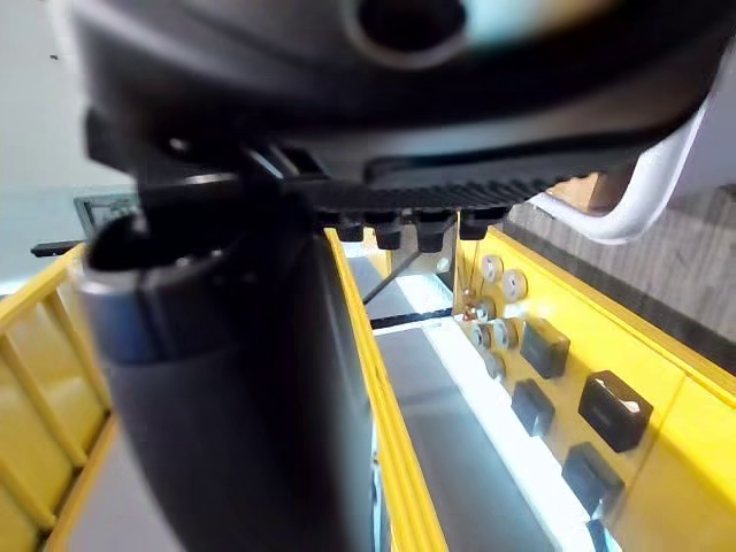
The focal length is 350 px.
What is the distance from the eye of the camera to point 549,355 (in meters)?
0.829

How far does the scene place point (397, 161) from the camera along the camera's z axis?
0.059 m

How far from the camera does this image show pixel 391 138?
5.4cm

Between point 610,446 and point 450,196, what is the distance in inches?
33.27

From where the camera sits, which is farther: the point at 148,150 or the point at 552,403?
the point at 552,403

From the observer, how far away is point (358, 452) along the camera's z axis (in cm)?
7.5

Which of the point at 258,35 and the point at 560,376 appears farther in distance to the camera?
the point at 560,376

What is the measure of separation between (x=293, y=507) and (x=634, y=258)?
861mm

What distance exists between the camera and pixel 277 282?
0.185 feet

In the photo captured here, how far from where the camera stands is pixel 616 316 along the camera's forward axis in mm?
668

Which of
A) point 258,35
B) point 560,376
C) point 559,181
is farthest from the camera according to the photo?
point 560,376

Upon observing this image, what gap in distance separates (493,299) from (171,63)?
1042 mm

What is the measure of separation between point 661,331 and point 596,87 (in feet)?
2.424

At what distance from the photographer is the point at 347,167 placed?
0.061 metres

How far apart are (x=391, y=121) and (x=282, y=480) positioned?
0.195ft

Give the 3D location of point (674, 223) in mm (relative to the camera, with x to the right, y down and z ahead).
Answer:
(552, -108, 640)

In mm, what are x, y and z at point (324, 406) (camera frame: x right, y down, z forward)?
(-9, 23, 63)

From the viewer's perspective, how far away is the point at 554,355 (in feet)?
2.696

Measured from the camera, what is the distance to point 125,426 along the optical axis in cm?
5.5

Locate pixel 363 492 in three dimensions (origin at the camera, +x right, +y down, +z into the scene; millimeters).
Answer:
(-2, 46, 76)

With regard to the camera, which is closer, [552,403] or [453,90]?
[453,90]

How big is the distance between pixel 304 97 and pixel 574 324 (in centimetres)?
86.2

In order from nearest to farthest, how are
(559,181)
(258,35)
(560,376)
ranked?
(258,35) → (559,181) → (560,376)
